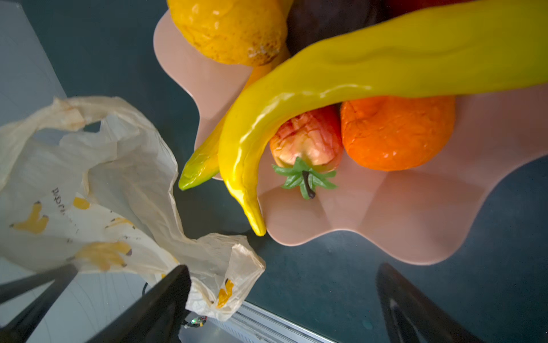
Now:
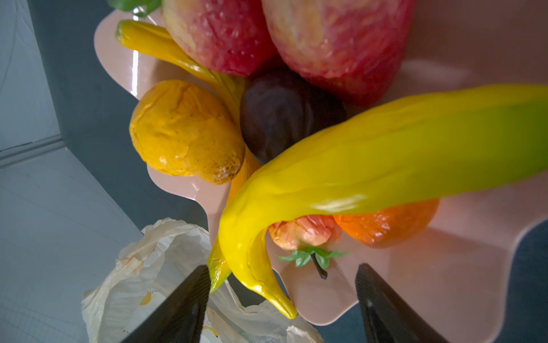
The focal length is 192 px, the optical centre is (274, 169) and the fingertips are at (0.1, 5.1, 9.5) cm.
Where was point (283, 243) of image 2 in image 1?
[283, 155]
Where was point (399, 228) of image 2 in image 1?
[411, 151]
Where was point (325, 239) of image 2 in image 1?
[327, 159]
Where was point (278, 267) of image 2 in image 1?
[261, 187]
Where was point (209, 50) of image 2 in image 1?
out of view
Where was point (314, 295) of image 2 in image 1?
[291, 217]
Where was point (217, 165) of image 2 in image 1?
[260, 35]
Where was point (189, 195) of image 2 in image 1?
[188, 87]
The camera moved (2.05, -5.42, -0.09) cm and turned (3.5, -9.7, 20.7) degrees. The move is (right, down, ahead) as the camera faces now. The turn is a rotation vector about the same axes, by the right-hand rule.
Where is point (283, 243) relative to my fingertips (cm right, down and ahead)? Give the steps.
In image 1: (283, 155)
Lens distortion: small
Without the rotation = (283, 155) rotated by (-3.5, 9.7, -20.7) degrees = (312, 158)
Disparity in y = 158 - 243 = -85 px
Pixels from centre = 158 - 169 = -11 px
Depth = (focal length * move down - pixels from centre * move ahead) / disparity = (192 * (-5.42) - (-11) * (-0.09)) / (-85) = (-1040.64 - 0.99) / (-85) = -1041.63 / (-85) = 12.3 cm
Right of the camera ≈ 0.5 cm
Down from the camera ≈ 4.4 cm
From the fingertips = (right, down, depth) - fingertips = (0.5, 4.4, 12.3) - (0.1, 5.1, 9.5) = (0.4, -0.7, 2.8) cm
Would the fingertips close on that exact spot? no
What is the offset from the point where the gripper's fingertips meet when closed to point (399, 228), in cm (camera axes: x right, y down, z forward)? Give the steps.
In image 1: (411, 151)
Lens distortion: small
Without the rotation = (411, 151) rotated by (-3.5, 9.7, -20.7) degrees = (448, 101)
Disparity in y = 101 - 228 = -127 px
Pixels from centre = 101 - 169 = -68 px
Depth = (focal length * move down - pixels from centre * move ahead) / disparity = (192 * (-5.42) - (-68) * (-0.09)) / (-127) = (-1040.64 - 6.12) / (-127) = -1046.76 / (-127) = 8.2 cm
Right of the camera = (x - centre x) * depth / focal length = (399 - 274) * 8.2 / 192 = 5.3 cm
Down from the camera = (y - centre y) * depth / focal length = (228 - 169) * 8.2 / 192 = 2.5 cm
From the fingertips = (right, down, depth) - fingertips = (5.3, 2.5, 8.2) - (0.1, 5.1, 9.5) = (5.2, -2.6, -1.3) cm
Would the fingertips close on that exact spot? no
